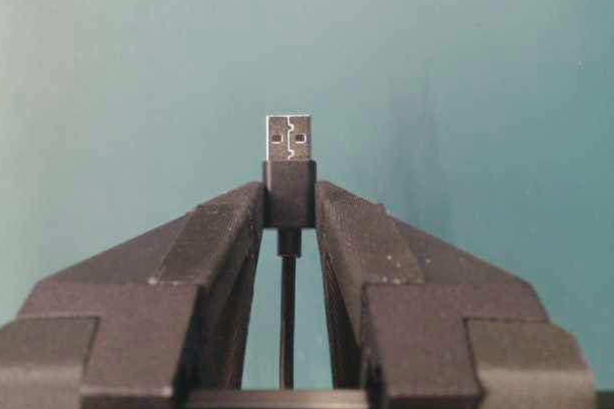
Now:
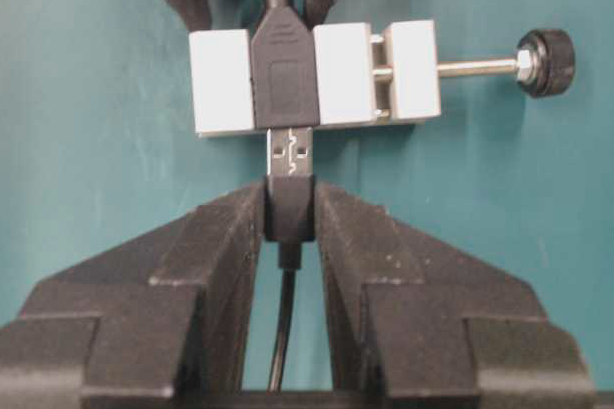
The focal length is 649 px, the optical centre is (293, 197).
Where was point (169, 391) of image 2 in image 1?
on the gripper
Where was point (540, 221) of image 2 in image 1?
out of view
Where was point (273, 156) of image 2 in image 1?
moved
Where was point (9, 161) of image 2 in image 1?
out of view
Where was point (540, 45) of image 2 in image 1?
out of view
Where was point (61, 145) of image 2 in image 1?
out of view
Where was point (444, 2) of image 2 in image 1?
out of view
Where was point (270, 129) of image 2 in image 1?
moved
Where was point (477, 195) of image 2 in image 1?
out of view
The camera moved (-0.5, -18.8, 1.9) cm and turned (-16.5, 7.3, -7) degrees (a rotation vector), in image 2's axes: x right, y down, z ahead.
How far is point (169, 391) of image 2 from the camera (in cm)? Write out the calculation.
Same point in image 1: it moves with the camera, so can't triangulate
Estimated depth ≈ 7.0 cm
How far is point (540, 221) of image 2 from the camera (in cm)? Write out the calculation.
Same point in image 1: out of view, so can't triangulate
Estimated depth ≈ 18.9 cm
